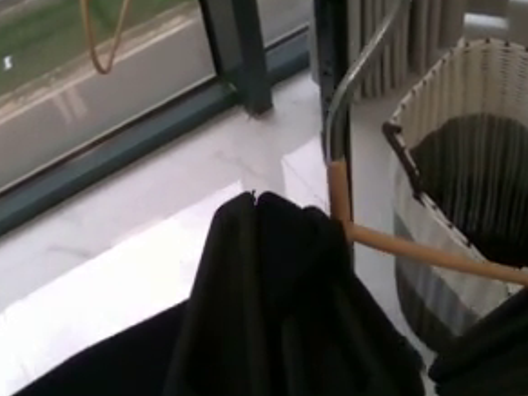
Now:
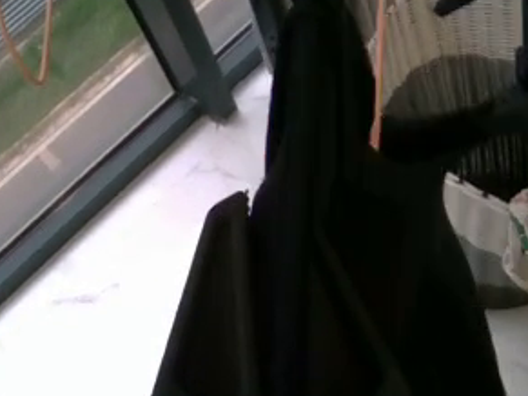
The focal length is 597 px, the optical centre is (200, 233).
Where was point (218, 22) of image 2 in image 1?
[276, 15]
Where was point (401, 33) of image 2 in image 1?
[451, 80]
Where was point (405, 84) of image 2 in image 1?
[440, 131]
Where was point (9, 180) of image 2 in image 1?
[30, 109]
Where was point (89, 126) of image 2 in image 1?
[121, 76]
